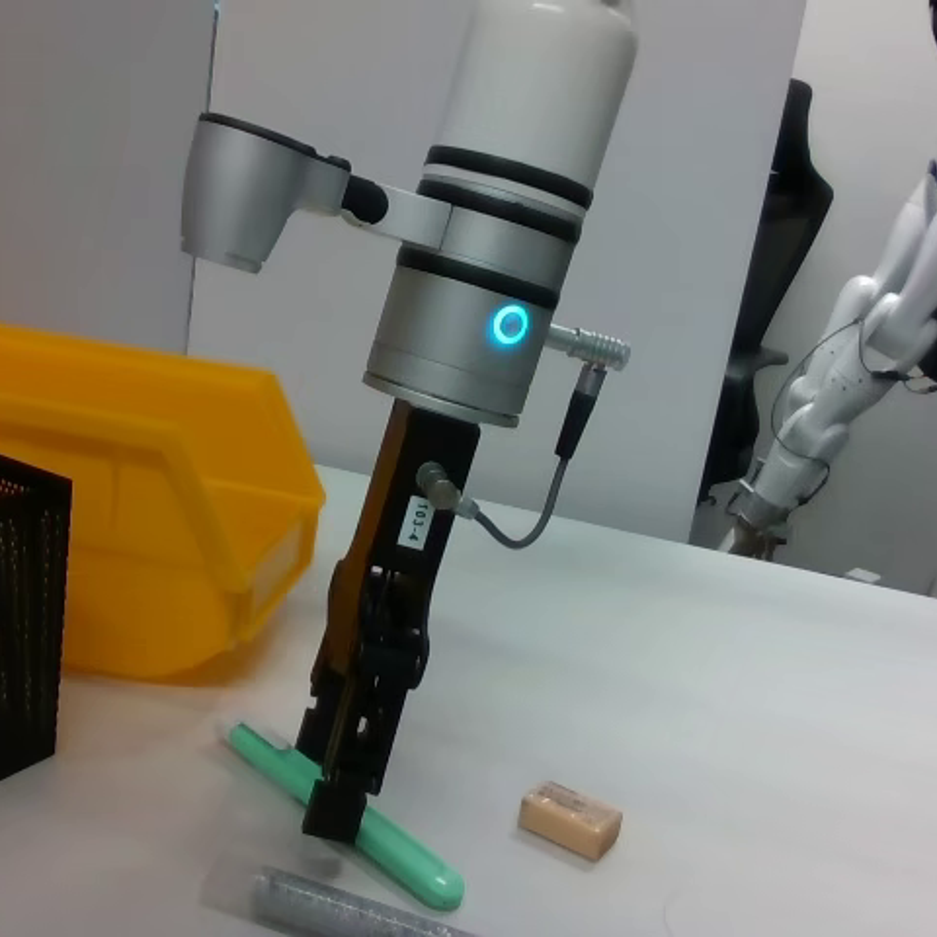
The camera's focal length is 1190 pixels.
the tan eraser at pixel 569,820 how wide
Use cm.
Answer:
2.1 centimetres
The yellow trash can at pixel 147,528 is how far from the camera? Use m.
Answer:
0.489 metres
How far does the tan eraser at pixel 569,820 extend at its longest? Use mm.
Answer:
36 millimetres
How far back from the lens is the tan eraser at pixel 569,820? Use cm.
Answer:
43.4 centimetres
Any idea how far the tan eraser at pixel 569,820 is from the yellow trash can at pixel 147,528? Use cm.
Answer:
20.1 centimetres
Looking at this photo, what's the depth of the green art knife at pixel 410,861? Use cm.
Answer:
40.2 centimetres
